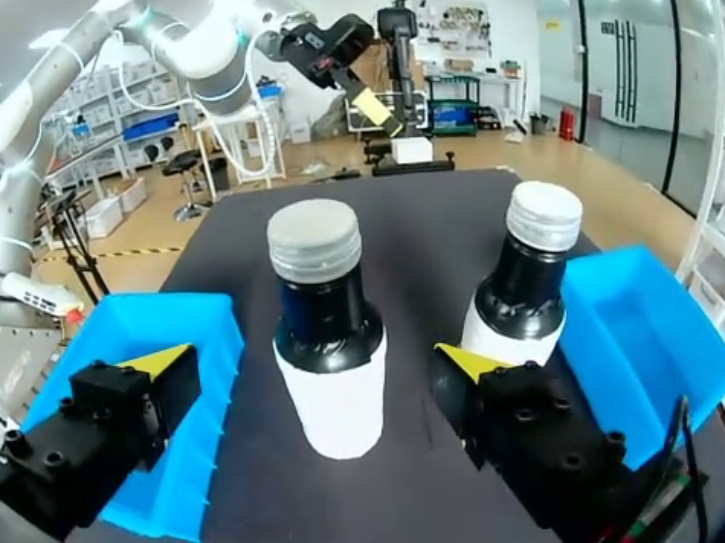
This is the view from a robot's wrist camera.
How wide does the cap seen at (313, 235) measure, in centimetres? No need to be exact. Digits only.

4

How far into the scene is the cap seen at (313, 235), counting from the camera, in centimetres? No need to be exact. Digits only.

12

